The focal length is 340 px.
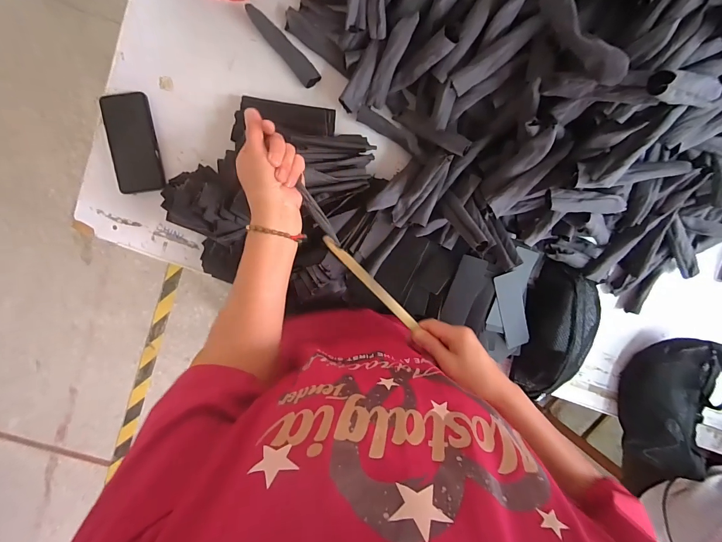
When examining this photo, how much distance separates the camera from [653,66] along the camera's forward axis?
408 millimetres

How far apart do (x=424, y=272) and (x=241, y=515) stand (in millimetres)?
488

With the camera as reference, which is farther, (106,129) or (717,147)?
(106,129)

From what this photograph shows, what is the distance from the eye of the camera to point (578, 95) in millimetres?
445

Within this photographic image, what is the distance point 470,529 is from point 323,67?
0.66m

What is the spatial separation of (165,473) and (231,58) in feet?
2.11

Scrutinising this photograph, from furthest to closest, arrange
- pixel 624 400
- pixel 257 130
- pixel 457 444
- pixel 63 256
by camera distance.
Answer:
pixel 63 256 > pixel 624 400 > pixel 257 130 > pixel 457 444

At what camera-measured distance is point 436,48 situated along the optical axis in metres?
0.50

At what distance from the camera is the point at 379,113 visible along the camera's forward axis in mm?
613

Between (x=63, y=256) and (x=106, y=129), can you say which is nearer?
(x=106, y=129)

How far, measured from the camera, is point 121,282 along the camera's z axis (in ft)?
4.76

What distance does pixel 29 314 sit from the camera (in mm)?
1501

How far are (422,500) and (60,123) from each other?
1889 millimetres

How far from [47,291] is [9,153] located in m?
0.58

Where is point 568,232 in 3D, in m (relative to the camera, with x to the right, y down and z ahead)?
(0.359, -0.067, 0.590)

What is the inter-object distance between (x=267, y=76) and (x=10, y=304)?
167.2 cm

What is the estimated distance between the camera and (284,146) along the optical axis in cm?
41.6

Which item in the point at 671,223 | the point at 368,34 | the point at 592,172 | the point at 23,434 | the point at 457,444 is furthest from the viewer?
the point at 23,434

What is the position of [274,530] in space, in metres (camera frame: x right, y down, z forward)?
(-0.053, 0.159, 0.209)

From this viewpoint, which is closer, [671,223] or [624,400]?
[671,223]

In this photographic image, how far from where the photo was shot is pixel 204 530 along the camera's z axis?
8.25 inches

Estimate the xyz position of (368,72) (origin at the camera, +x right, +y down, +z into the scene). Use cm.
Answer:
(1.2, -33.0, 56.8)

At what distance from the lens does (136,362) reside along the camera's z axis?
149.8 cm
